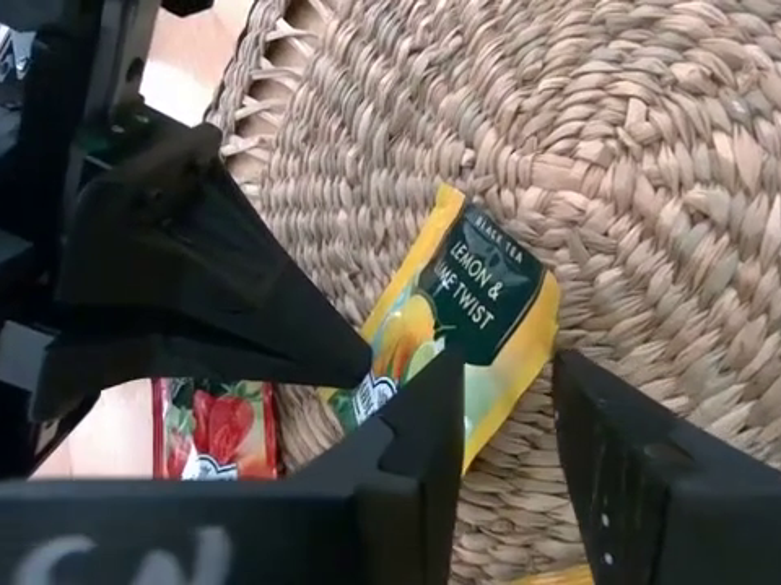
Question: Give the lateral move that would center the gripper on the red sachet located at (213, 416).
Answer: 9.8 centimeters to the left.

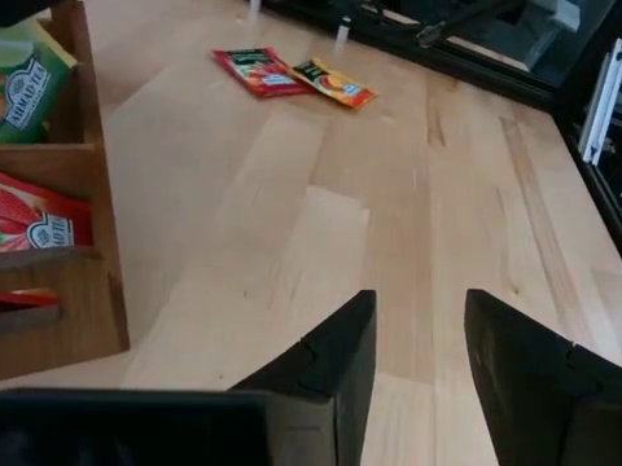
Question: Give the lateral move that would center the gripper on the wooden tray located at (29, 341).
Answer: 13.2 centimeters to the left.

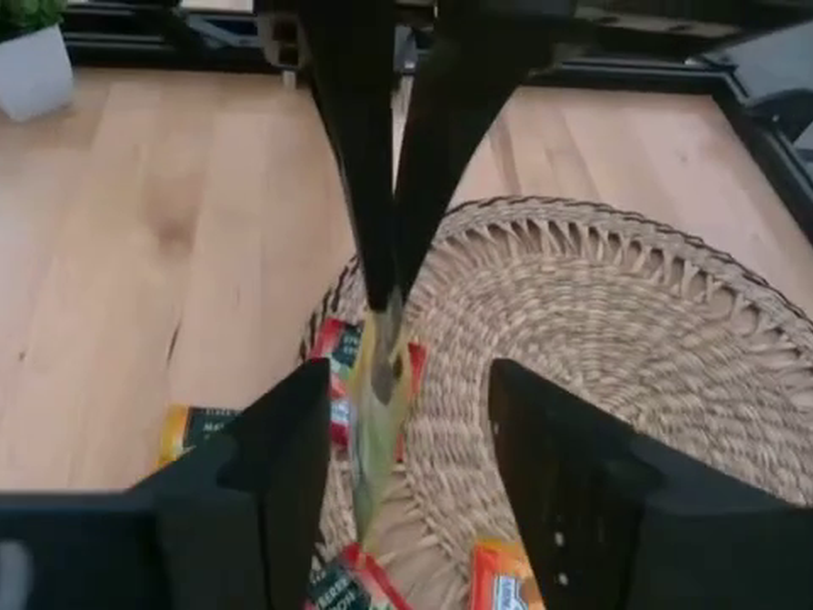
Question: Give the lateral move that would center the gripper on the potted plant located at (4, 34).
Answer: 25.5 centimeters to the left.

